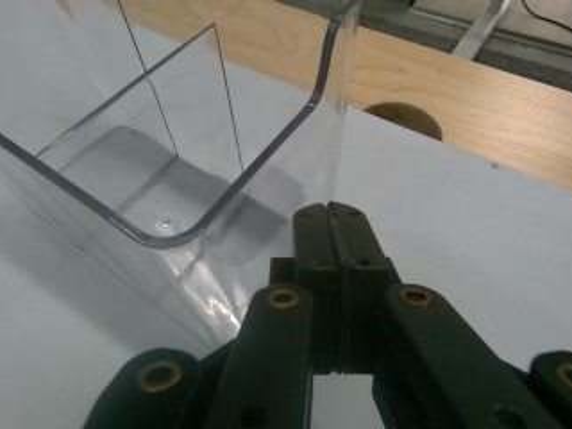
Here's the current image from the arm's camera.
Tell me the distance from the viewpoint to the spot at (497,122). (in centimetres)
22.2 cm from the camera.

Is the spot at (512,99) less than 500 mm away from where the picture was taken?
yes

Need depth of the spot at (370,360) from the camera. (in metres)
Close to 0.077 m.

